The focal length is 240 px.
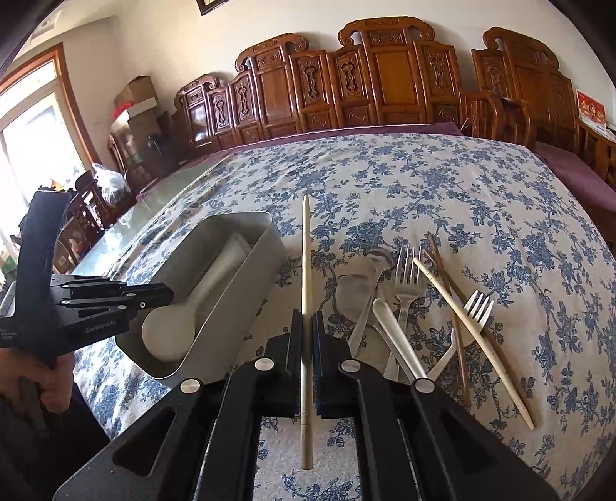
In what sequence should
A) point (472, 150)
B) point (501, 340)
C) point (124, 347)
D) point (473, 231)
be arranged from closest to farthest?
1. point (501, 340)
2. point (124, 347)
3. point (473, 231)
4. point (472, 150)

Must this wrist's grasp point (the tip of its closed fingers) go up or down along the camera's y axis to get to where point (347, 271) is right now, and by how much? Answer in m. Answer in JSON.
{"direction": "up", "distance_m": 0.025}

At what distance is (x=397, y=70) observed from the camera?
33.48 inches

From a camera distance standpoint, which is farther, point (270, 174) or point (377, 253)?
point (270, 174)

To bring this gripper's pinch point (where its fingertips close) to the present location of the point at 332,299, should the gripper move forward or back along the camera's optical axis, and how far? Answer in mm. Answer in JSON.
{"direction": "forward", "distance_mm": 93}

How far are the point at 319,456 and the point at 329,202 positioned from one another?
1.047 ft

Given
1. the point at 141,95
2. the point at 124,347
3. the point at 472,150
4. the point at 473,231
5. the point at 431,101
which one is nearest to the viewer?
the point at 124,347

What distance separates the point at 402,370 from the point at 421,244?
145 millimetres

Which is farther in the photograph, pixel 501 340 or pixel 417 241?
pixel 417 241

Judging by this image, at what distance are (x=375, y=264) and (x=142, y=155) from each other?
2.052 meters

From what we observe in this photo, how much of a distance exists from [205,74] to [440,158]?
1.737 meters

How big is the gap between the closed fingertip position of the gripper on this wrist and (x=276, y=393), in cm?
6.2

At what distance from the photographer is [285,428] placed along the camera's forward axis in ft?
0.470

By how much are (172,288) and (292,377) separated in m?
0.243

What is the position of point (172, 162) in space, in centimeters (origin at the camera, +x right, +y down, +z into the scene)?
(-108.4, -78.8, 157.6)

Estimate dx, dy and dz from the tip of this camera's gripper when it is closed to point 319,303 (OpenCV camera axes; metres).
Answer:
(0.011, 0.005, 0.093)

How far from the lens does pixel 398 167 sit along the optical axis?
392 millimetres

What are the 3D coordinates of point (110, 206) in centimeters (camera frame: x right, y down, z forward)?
(-151.2, -41.5, 132.7)

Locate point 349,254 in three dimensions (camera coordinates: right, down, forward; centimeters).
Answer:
(4.7, -0.6, 26.0)

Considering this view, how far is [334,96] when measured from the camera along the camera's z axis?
41.93 inches

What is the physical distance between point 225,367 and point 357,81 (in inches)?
52.85

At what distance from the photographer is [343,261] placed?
255 mm

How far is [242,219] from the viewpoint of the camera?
28.8cm

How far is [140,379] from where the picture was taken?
0.195 meters

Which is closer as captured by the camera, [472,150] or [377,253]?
[377,253]

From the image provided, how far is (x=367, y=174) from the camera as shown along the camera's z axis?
1.298ft

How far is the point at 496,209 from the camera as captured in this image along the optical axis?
25.0 cm
